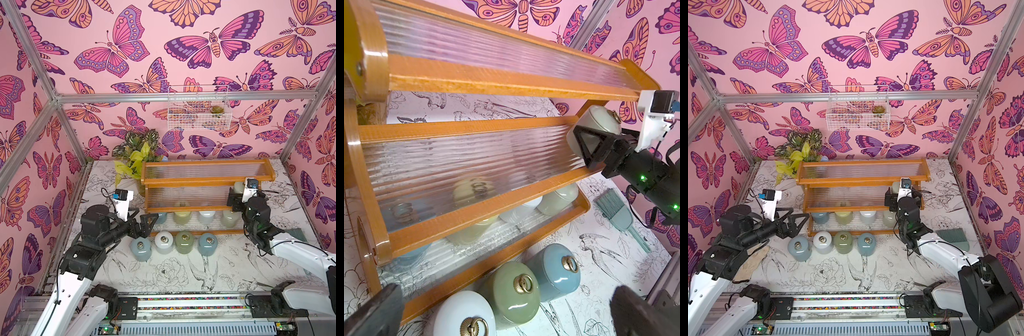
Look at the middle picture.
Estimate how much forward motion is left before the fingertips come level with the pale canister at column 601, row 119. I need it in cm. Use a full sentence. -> In the pointing direction, the distance still to close between the jaws and the pale canister at column 601, row 119 is 32.0 centimeters.
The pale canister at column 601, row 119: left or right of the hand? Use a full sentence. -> To grasp the pale canister at column 601, row 119, the jaws have to slide right.
